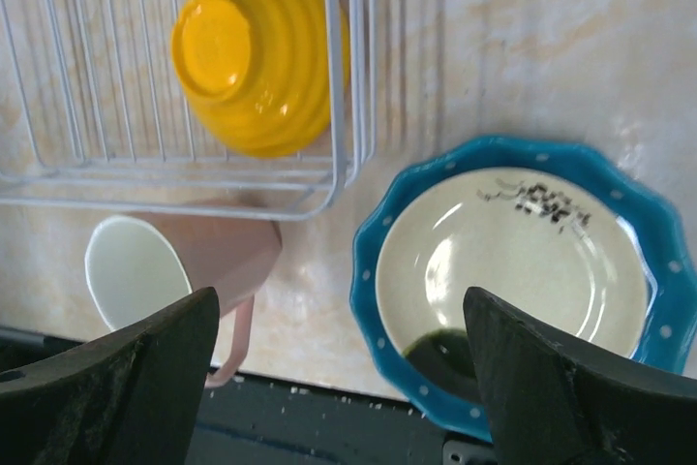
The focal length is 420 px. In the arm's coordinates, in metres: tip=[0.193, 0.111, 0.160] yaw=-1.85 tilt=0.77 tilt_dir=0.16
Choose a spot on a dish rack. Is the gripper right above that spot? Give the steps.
Dish rack: at (94, 140)
Going straight down, the gripper lands at: (419, 234)
Offset right in the image ≈ -0.306 m
Offset up in the image ≈ 0.060 m
Image right, in the arm's axes = (cos(yaw), sin(yaw)) = (cos(-1.85), sin(-1.85)) = (-0.276, -0.961)
Image up, in the arm's axes = (-sin(yaw), cos(yaw)) = (0.961, -0.276)
Move = offset right * image right + offset up * image up = -0.306 * (-0.276, -0.961) + 0.060 * (0.961, -0.276) = (0.142, 0.278) m
Target = tip + move = (0.193, 0.111) + (0.142, 0.278) = (0.335, 0.389) m
Distance to move = sqrt(0.142^2 + 0.278^2) = 0.312 m
Lined up (within 0.02 m)? 0.312 >= 0.02, so no
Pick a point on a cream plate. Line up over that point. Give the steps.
Cream plate: at (507, 232)
Going straight down, the gripper lands at: (419, 234)
Offset right in the image ≈ 0.052 m
Offset up in the image ≈ 0.004 m
Image right, in the arm's axes = (cos(yaw), sin(yaw)) = (cos(-1.85), sin(-1.85)) = (-0.276, -0.961)
Image up, in the arm's axes = (-sin(yaw), cos(yaw)) = (0.961, -0.276)
Move = offset right * image right + offset up * image up = 0.052 * (-0.276, -0.961) + 0.004 * (0.961, -0.276) = (-0.011, -0.051) m
Target = tip + move = (0.193, 0.111) + (-0.011, -0.051) = (0.182, 0.060) m
Distance to move = sqrt((-0.011)^2 + (-0.051)^2) = 0.052 m
Lined up to begin with (within 0.02 m)? 0.052 >= 0.02, so no
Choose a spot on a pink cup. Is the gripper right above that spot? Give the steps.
Pink cup: at (160, 256)
Going straight down, the gripper lands at: (419, 234)
Offset right in the image ≈ -0.161 m
Offset up in the image ≈ -0.018 m
Image right, in the arm's axes = (cos(yaw), sin(yaw)) = (cos(-1.85), sin(-1.85)) = (-0.276, -0.961)
Image up, in the arm's axes = (-sin(yaw), cos(yaw)) = (0.961, -0.276)
Move = offset right * image right + offset up * image up = -0.161 * (-0.276, -0.961) + (-0.018) * (0.961, -0.276) = (0.027, 0.160) m
Target = tip + move = (0.193, 0.111) + (0.027, 0.160) = (0.220, 0.271) m
Distance to move = sqrt(0.027^2 + 0.160^2) = 0.162 m
Lined up (within 0.02 m)? 0.162 >= 0.02, so no
